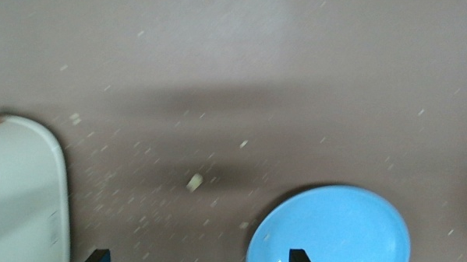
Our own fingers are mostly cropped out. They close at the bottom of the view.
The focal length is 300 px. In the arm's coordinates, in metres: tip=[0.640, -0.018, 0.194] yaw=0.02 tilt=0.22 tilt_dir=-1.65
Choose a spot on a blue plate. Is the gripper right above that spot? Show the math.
Blue plate: at (352, 233)
Where the gripper would land: (214, 143)
Offset right in the image ≈ 0.171 m
Offset up in the image ≈ -0.118 m
Image right, in the arm's axes = (cos(yaw), sin(yaw)) = (cos(0.02), sin(0.02)) = (1.000, 0.020)
Image up, in the arm's axes = (-sin(yaw), cos(yaw)) = (-0.020, 1.000)
Move = offset right · image right + offset up · image up = 0.171 · (1.000, 0.020) + (-0.118) · (-0.020, 1.000) = (0.173, -0.115) m
New position = tip + move = (0.640, -0.018) + (0.173, -0.115) = (0.813, -0.133) m
Distance to move = √(0.173² + (-0.115)²) = 0.208 m
Lined up (within 0.02 m)? 0.208 ≥ 0.02, so no
